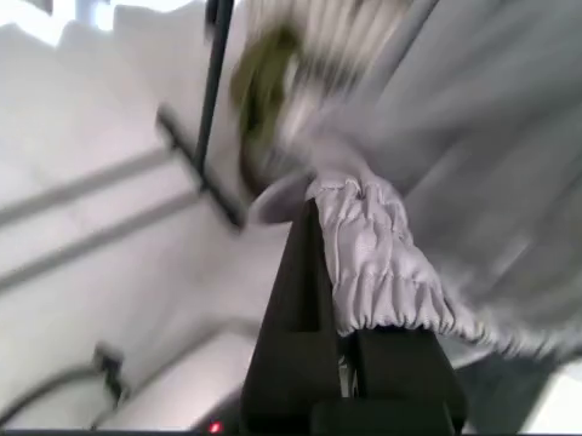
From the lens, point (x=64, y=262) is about 88.6 centimetres away.
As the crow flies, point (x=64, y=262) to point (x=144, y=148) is 36.7 centimetres.
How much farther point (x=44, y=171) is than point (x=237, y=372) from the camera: 34.1 centimetres.
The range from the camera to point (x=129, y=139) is 108.1 centimetres.
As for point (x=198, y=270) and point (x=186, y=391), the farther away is point (x=198, y=270).
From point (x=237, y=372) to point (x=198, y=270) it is 38.5 centimetres.
